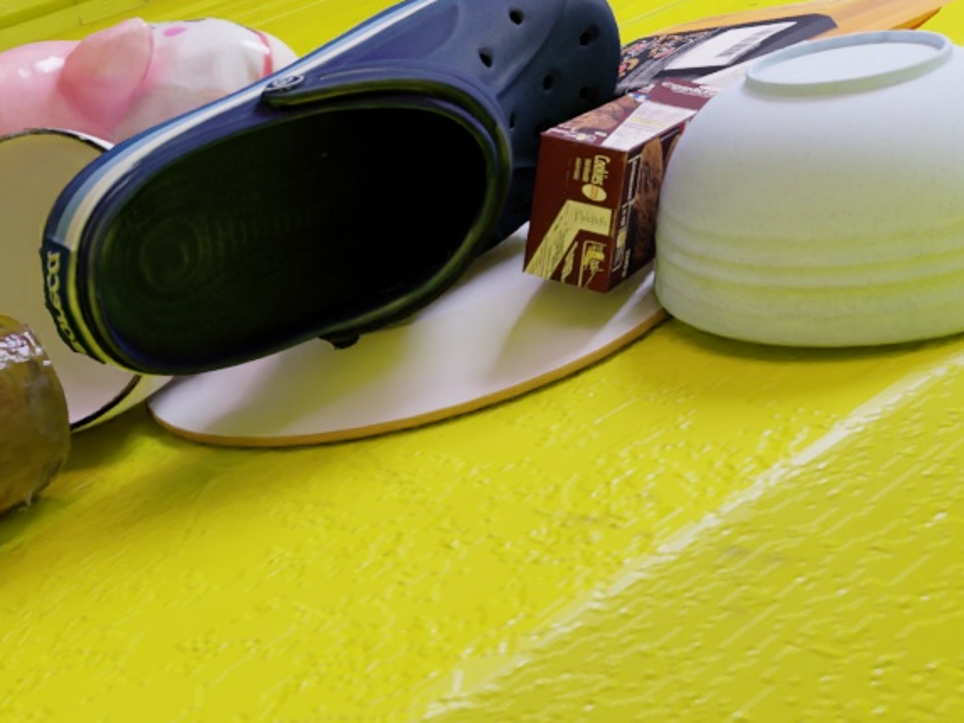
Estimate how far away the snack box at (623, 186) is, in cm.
59.1
